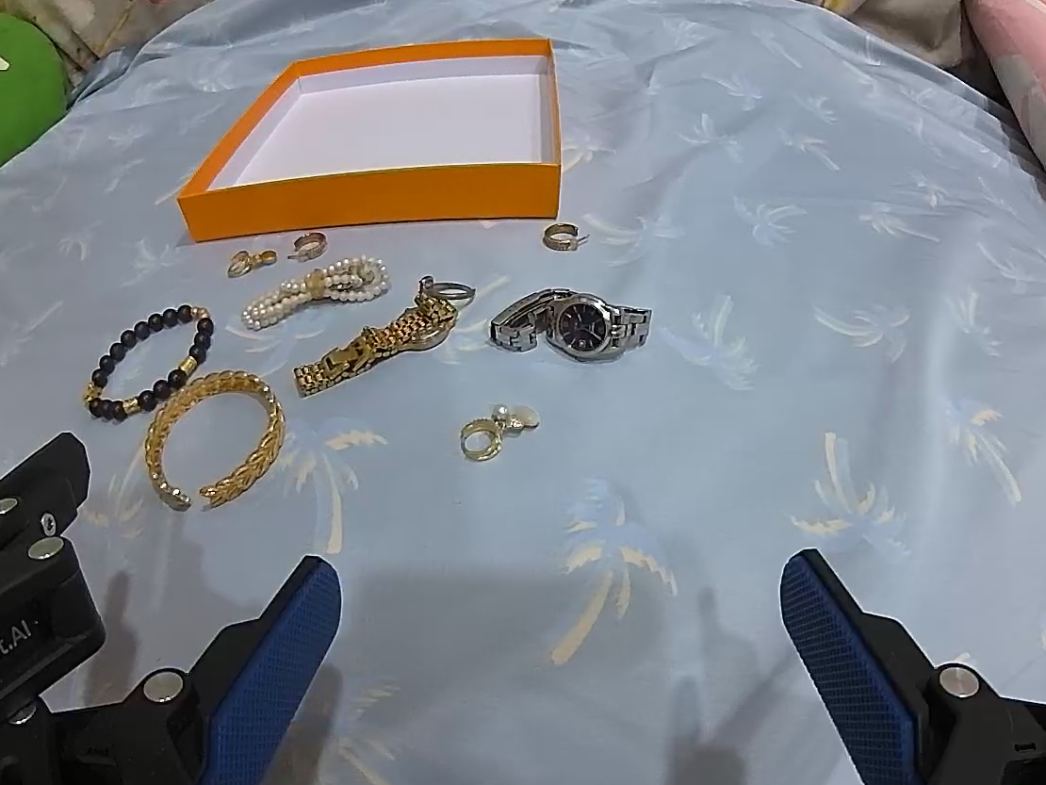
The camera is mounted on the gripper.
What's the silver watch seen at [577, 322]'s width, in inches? 0.9in
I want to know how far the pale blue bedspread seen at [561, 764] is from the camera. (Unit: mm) 134mm
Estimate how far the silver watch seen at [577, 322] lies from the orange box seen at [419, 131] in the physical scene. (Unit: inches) 8.4in
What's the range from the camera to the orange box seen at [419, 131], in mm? 341mm
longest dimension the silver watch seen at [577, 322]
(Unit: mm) 58mm
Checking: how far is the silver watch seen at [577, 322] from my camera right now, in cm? 21.8cm
